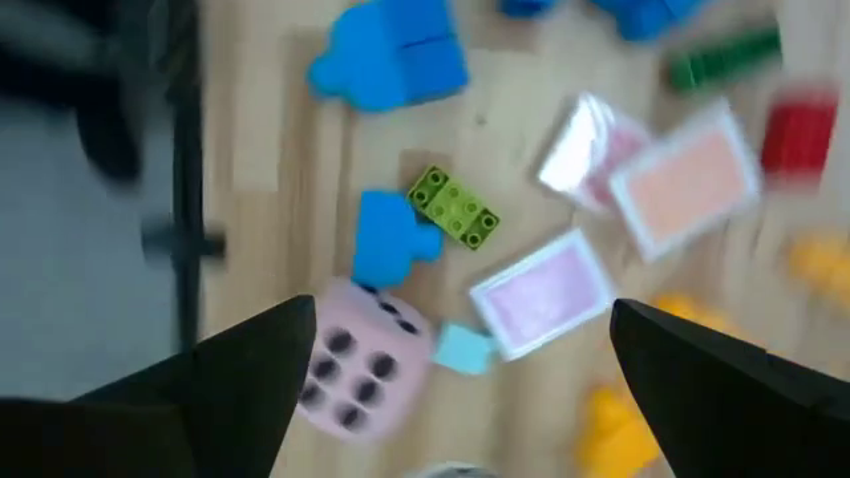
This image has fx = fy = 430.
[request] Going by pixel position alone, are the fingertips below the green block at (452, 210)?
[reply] Yes.
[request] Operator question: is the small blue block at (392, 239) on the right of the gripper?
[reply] No.
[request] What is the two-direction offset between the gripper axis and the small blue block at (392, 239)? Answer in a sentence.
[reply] The sideways and vertical offset from the gripper's axis to the small blue block at (392, 239) is 33 mm left and 46 mm down.
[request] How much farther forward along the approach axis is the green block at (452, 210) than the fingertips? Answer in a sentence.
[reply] The remaining forward travel before the fingers are even with the green block at (452, 210) is 192 mm.
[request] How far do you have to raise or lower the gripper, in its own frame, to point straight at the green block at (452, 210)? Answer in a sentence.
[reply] For the arm to point straight at the green block at (452, 210), its up/down shift in the end effector's frame is 30 mm down.
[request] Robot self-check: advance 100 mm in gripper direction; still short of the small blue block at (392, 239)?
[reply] Yes.
